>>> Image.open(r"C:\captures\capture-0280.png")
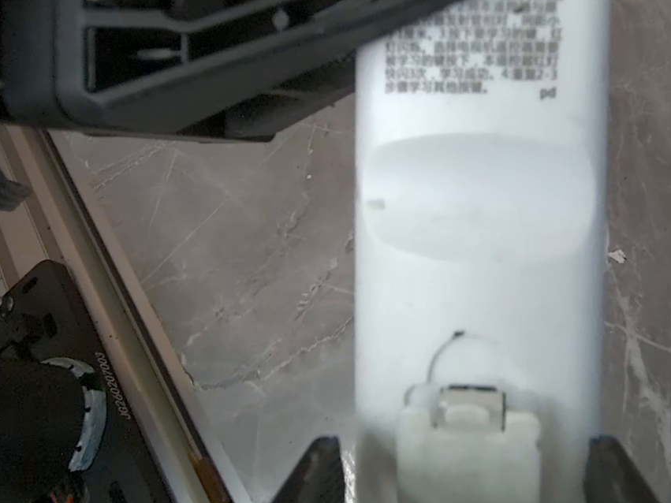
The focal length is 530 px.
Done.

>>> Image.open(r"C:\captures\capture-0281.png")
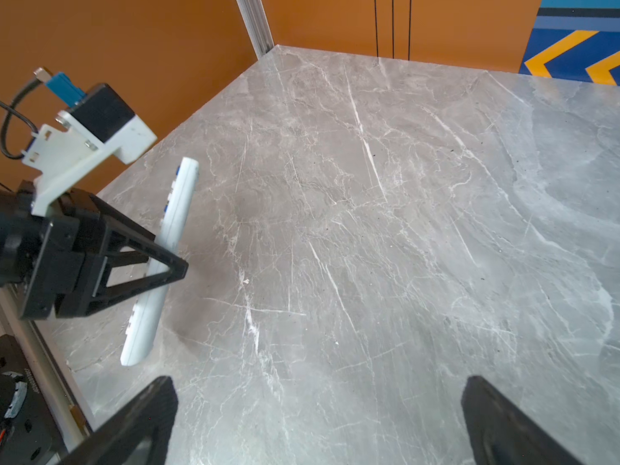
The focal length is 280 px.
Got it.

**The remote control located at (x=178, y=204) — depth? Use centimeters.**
25.5 cm

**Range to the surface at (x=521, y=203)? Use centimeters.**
32.0 cm

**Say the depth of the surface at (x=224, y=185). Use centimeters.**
47.4 cm

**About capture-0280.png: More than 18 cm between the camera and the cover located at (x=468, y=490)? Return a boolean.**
False

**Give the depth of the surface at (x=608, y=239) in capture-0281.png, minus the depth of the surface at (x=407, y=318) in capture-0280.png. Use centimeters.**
17.4 cm

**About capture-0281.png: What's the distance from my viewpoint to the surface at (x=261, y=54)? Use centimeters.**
78.7 cm

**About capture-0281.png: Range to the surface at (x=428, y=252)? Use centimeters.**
31.7 cm

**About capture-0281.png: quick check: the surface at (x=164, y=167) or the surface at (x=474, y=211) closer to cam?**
The surface at (x=474, y=211)

